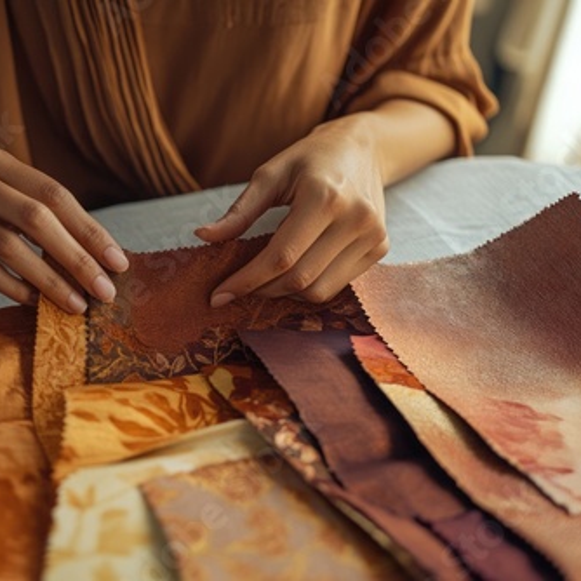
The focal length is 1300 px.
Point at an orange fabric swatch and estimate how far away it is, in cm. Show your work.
Location: (134, 418)
Edge pixels: (63, 439), (220, 397)
Size in pixels = sqrt((220 - 63)^2 + (439 - 397)^2) = 163 px
Actual size: about 11.0 cm
Distance = focal length * actual size / size in pixels = 1300 * 11.0 / 163 = 87.7 cm
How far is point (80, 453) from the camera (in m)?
0.842
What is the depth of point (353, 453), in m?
0.850
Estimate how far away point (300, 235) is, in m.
0.967
